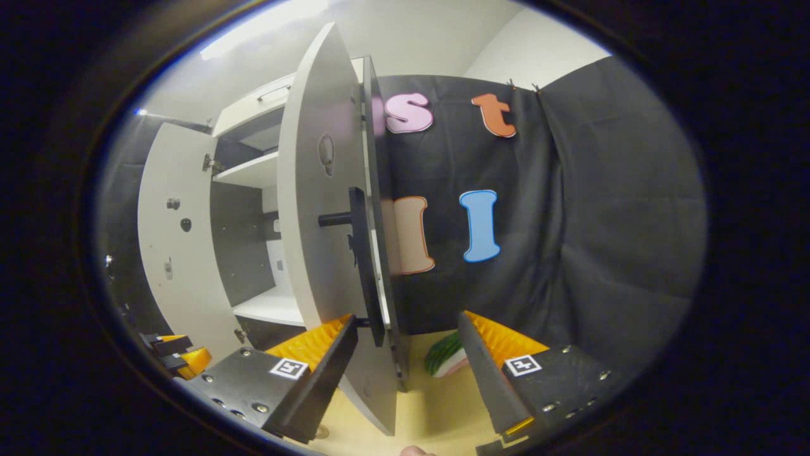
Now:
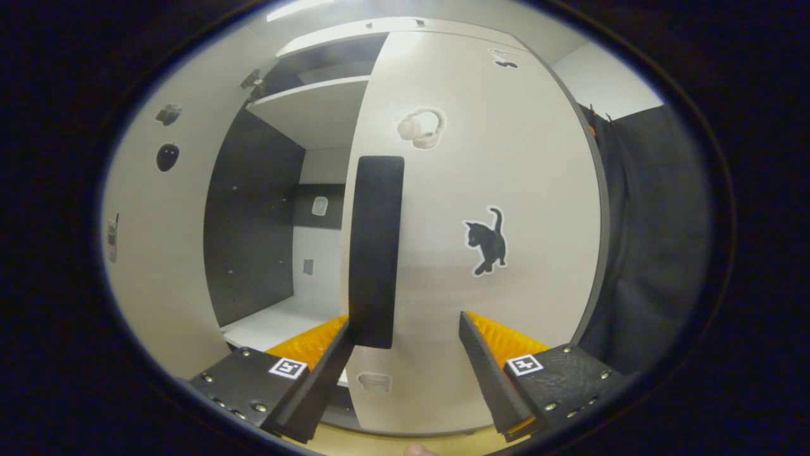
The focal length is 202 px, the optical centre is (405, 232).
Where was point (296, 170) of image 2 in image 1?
[259, 203]
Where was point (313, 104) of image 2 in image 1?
[250, 168]
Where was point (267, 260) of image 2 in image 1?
[253, 265]
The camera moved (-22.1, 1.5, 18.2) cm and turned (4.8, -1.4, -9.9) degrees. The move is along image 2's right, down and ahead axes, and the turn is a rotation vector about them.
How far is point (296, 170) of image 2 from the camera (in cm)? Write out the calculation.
Match in image 1: (259, 203)
Lens distortion: too large to triangulate
Depth ≈ 42.0 cm
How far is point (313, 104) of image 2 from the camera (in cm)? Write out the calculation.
Match in image 1: (250, 168)
Lens distortion: too large to triangulate
Depth ≈ 25.6 cm
